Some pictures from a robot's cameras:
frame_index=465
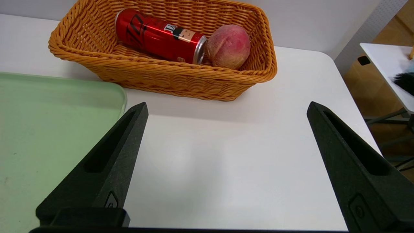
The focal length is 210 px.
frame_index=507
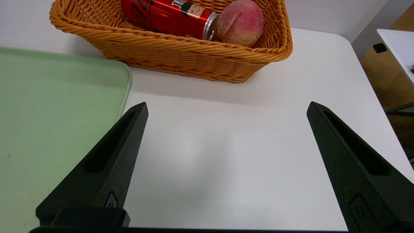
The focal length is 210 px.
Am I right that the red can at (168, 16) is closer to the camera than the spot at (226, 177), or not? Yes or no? no
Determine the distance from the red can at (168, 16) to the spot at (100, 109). 17.3 cm
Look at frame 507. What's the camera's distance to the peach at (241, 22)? 29.8 cm
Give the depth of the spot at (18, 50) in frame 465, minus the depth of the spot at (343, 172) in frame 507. 28.0 cm
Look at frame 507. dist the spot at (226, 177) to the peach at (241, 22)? 21.5 cm
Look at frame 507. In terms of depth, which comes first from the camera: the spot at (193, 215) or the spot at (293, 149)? the spot at (193, 215)
